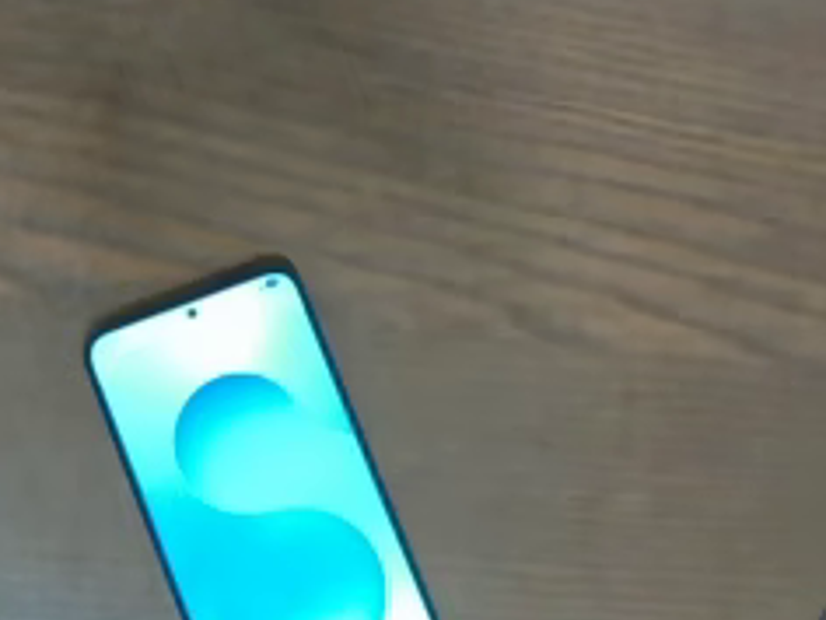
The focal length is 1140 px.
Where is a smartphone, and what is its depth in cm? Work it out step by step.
Pixel: (292, 572)
Opposite edges: (165, 569), (380, 483)
Size in the image = √((380 − 165)² + (569 − 483)²) = 232 px
Physical size ≈ 7.4 cm
Distance = focal length × physical size ÷ size in the image = 1140 × 7.4 ÷ 232 = 36.4 cm
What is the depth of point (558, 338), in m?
0.413
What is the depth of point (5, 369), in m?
0.366
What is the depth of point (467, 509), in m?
0.392
